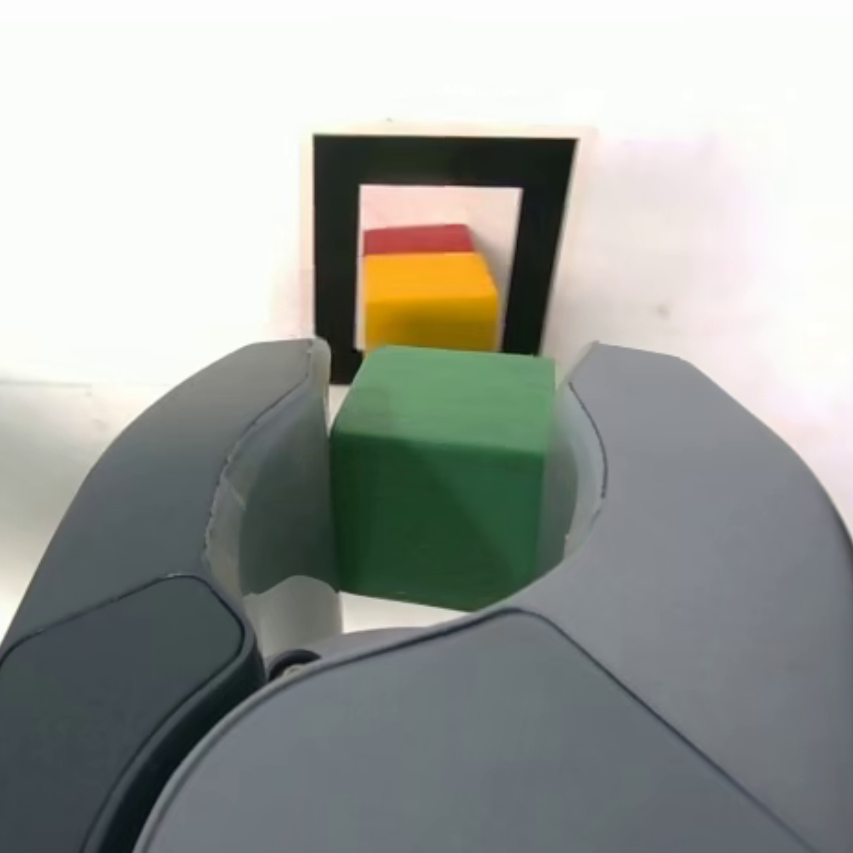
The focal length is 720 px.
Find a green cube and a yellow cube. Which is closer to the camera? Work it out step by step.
Green cube: at (464, 489), depth ≈ 12.2 cm
Yellow cube: at (427, 300), depth ≈ 22.4 cm
Comparison: 12.2 < 22.4
Closer: green cube
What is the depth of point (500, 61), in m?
0.25
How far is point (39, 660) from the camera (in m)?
0.07
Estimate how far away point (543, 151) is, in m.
0.27
